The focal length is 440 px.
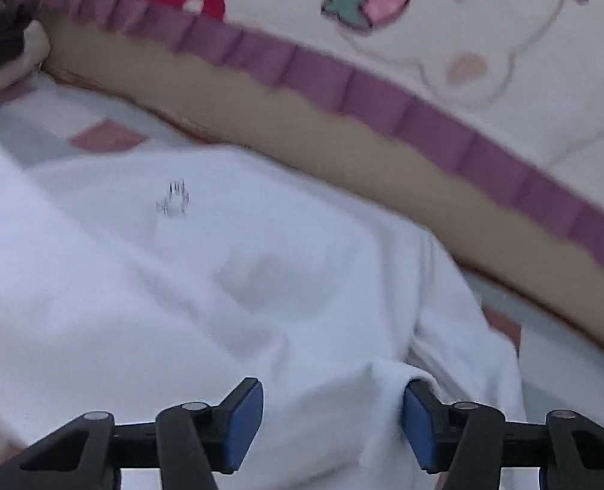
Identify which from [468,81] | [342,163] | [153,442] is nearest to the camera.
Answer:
[153,442]

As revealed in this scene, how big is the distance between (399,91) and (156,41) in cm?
30.8

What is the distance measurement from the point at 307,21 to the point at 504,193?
263mm

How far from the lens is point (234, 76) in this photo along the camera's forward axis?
1.585ft

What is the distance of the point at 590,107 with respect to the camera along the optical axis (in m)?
0.327

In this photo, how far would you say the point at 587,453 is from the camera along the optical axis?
7.1 cm

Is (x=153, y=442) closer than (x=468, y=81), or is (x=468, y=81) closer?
(x=153, y=442)

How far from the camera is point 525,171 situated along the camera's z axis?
1.269ft

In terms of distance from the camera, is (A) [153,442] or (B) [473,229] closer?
(A) [153,442]

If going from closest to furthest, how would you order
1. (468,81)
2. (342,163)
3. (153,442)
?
(153,442) < (468,81) < (342,163)

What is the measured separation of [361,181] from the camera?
481 millimetres

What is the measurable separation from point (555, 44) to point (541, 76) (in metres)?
0.035

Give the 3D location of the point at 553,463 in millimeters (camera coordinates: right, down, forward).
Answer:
(47, 40, 66)

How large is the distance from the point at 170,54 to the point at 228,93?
9.8cm

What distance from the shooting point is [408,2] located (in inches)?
14.32

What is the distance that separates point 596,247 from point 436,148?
195 mm

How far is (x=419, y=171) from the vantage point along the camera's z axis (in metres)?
0.446

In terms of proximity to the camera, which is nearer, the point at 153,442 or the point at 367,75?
the point at 153,442

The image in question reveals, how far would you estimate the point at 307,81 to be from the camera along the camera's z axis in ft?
1.474

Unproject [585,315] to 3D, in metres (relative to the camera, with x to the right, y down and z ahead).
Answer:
(0.309, 0.071, 0.412)

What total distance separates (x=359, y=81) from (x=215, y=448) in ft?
1.328

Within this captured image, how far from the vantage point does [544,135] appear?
362 millimetres

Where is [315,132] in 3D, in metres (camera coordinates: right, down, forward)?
(0.013, -0.123, 0.477)
